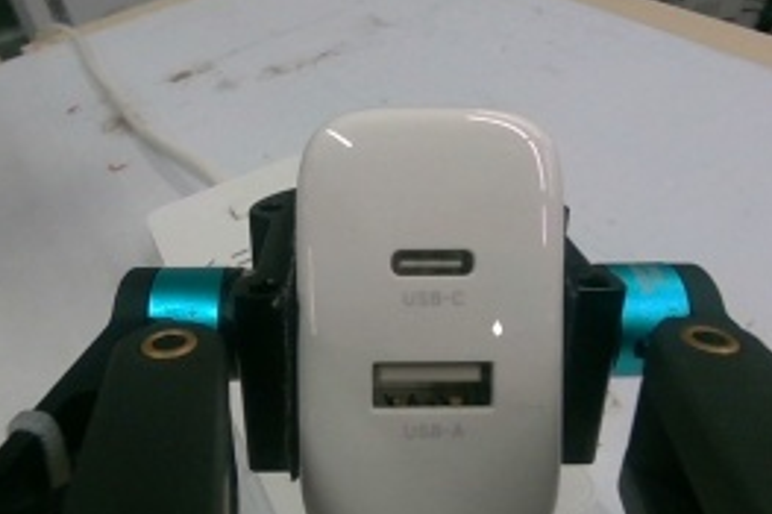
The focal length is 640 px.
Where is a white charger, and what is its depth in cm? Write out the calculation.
Pixel: (427, 186)
Edge pixels: (297, 333), (562, 333)
Apparent span = 562 - 297 = 265 px
Actual span: about 3.5 cm
Distance = focal length * actual span / apparent span = 640 * 3.5 / 265 = 8.5 cm
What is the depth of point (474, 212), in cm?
8.3
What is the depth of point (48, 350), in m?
0.286
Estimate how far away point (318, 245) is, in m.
0.083
